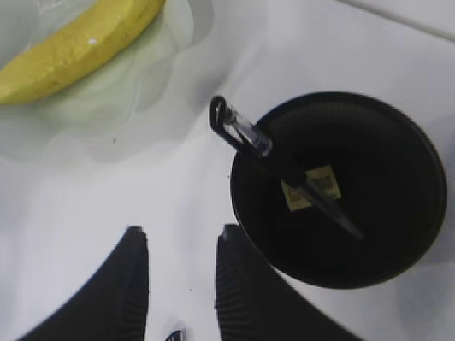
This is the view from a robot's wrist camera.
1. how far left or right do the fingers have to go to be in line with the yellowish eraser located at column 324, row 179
right by 8.8 centimetres
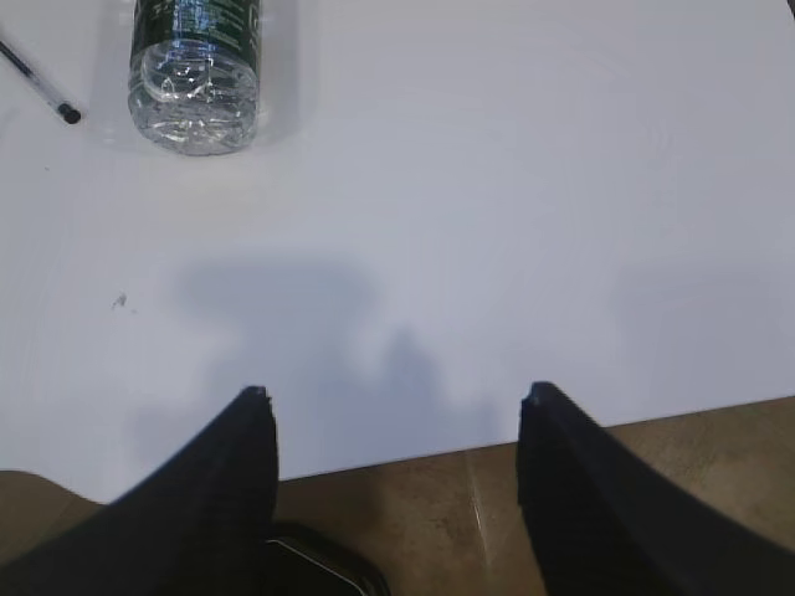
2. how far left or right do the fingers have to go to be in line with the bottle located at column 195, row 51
left by 8.8 centimetres
